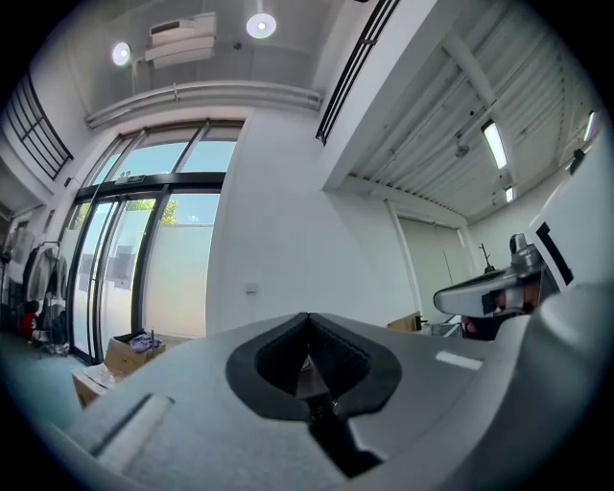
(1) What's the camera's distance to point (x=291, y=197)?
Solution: 156 cm.
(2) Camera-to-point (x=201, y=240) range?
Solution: It's about 141 cm away.
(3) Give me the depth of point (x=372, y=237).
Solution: Roughly 169 cm from the viewpoint.
